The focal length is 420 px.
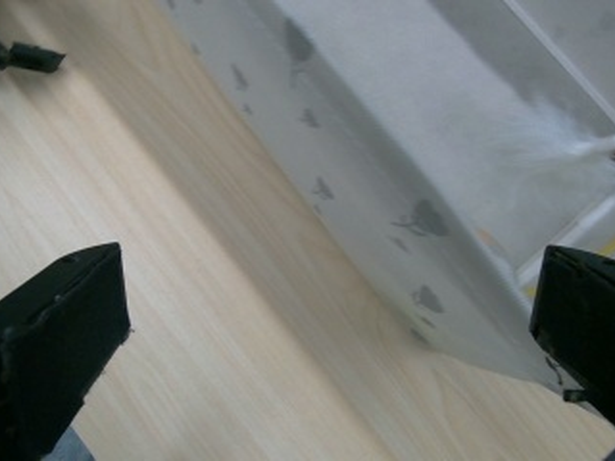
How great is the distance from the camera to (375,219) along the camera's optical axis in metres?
0.240

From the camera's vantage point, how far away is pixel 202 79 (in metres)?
0.373

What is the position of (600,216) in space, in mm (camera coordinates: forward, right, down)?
(375, 256, -13)

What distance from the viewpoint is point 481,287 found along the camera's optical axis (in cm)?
18.3

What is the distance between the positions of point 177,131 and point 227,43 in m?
0.128

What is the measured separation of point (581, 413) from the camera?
0.359 m

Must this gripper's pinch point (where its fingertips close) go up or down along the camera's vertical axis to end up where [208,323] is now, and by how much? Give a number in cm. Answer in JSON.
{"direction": "down", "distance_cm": 7.1}

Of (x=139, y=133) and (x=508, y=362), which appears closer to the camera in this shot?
(x=508, y=362)

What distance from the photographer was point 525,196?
0.378m

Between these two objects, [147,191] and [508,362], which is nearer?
[508,362]

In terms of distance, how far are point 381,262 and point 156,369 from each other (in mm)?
204

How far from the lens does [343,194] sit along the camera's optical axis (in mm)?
262

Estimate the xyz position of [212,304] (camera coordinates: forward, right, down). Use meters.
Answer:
(0.348, -0.080, 0.062)

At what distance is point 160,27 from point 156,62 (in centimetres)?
3.5

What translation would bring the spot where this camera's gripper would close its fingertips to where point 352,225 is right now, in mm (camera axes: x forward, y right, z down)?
(173, 26, -10)

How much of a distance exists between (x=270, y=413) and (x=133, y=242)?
0.599ft

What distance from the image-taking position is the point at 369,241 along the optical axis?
10.82 inches

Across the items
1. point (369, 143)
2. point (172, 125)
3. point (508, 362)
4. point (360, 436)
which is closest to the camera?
point (369, 143)

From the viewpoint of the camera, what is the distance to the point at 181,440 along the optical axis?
1.087ft

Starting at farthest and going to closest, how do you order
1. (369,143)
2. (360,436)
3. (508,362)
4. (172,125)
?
1. (172,125)
2. (360,436)
3. (508,362)
4. (369,143)

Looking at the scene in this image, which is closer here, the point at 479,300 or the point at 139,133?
the point at 479,300

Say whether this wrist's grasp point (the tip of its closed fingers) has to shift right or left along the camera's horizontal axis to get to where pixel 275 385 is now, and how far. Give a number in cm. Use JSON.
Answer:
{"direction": "left", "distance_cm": 3.0}

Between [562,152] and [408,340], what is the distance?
221 millimetres

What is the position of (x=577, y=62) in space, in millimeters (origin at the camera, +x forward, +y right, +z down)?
(390, 247, -154)

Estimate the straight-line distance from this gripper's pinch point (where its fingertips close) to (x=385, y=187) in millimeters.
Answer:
96

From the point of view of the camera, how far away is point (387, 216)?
0.721 feet

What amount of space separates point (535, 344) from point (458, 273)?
4.1 centimetres
